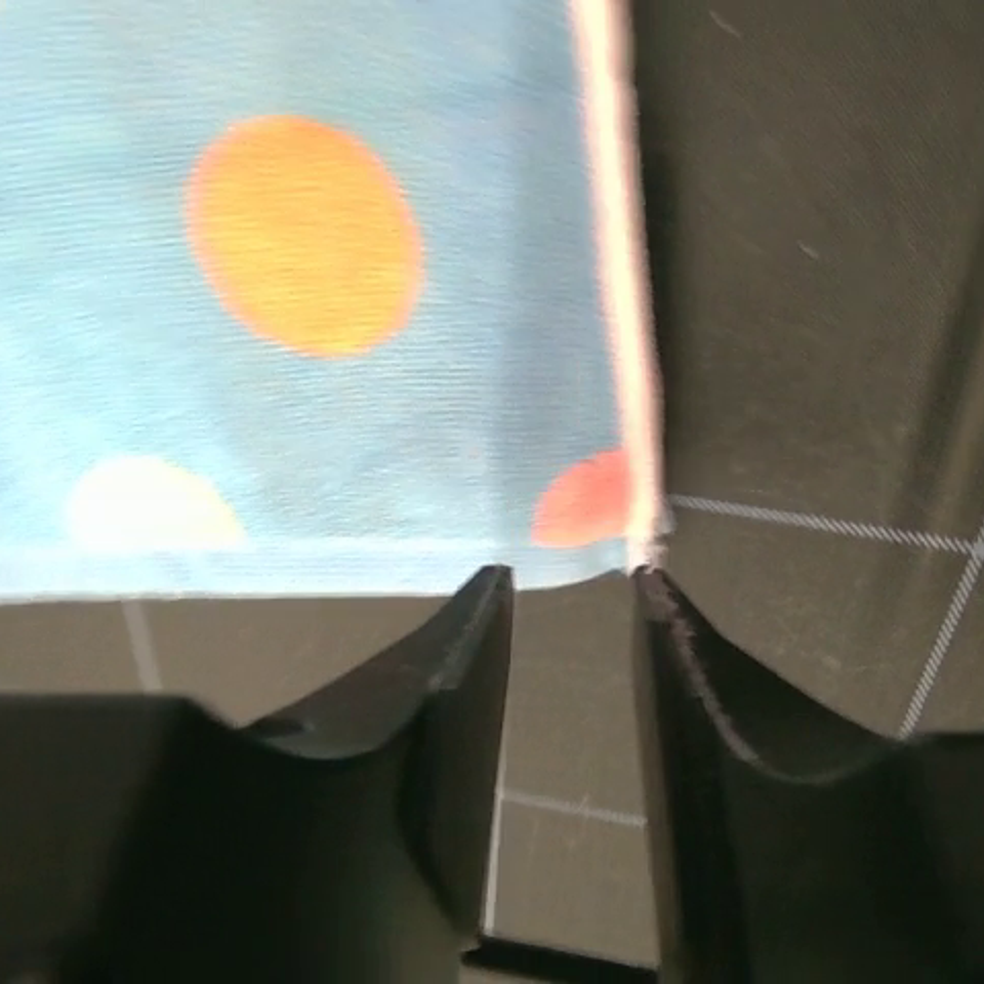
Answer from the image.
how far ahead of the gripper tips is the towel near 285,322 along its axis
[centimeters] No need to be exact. About 5 centimeters
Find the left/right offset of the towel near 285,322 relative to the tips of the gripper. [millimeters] 60 millimeters left
